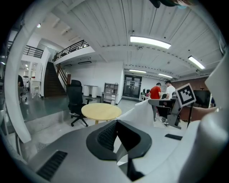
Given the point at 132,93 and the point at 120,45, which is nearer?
the point at 120,45

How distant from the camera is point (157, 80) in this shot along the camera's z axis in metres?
4.354

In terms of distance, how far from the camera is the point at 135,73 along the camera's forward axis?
4.713 m

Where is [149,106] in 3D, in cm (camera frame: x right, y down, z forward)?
(15.8, 6.7, 22.8)

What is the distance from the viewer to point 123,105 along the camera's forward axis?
11.142 ft

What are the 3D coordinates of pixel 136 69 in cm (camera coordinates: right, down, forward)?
(140.6, -161.3, 340.8)

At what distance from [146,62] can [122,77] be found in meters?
1.918

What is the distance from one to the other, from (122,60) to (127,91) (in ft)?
9.771

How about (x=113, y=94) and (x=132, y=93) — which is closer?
(x=113, y=94)

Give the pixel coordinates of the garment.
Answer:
(140, 112)

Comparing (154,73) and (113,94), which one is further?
(154,73)

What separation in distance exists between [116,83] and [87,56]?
263.5cm

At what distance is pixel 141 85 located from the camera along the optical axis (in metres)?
4.768

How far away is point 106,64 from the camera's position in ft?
10.999

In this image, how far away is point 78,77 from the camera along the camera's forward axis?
382.4 centimetres

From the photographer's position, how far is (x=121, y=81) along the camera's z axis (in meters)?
3.612

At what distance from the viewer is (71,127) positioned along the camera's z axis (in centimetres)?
96.0

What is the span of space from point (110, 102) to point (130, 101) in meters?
2.302
